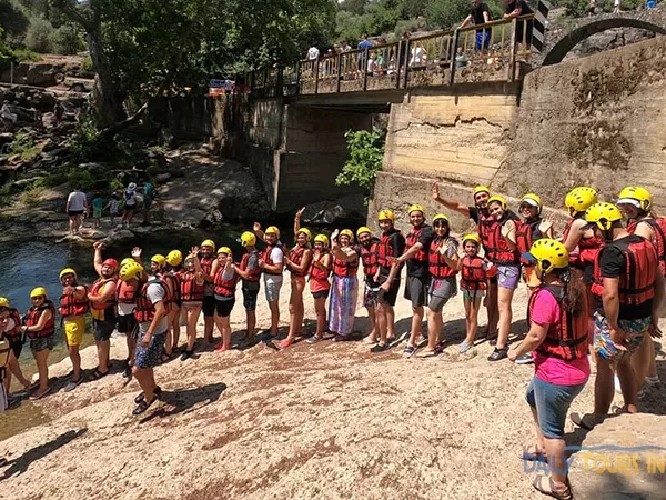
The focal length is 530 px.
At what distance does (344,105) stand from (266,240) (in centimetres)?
1196

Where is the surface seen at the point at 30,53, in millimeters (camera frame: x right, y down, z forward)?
(-24478, -15904, 44062)

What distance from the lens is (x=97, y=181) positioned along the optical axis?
2156 cm

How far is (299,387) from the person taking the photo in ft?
20.1

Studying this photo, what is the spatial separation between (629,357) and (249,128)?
876 inches

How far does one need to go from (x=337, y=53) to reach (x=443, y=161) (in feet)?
23.2

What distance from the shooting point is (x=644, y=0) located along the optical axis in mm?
31099

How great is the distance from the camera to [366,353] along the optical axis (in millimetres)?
7313

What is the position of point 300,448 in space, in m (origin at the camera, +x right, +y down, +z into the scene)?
(-0.28, 1.72, 4.59)

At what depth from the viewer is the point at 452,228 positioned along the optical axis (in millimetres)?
11999

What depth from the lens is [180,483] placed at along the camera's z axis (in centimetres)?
462

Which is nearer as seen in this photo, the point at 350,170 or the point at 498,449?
the point at 498,449

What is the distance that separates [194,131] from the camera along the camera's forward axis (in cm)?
3016

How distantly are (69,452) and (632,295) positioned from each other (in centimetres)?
584

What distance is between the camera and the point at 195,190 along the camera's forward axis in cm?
2221

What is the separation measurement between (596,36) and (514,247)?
22.2 metres

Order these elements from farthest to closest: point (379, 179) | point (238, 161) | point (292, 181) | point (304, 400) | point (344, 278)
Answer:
point (238, 161), point (292, 181), point (379, 179), point (344, 278), point (304, 400)

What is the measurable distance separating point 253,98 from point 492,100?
49.1 ft

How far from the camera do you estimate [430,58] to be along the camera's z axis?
1318 centimetres

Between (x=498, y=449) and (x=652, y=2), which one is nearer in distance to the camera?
(x=498, y=449)

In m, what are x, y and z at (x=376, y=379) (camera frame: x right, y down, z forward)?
(0.50, 1.47, 5.97)

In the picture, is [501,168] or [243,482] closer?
[243,482]

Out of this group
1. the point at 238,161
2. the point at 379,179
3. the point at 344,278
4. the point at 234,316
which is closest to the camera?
the point at 344,278
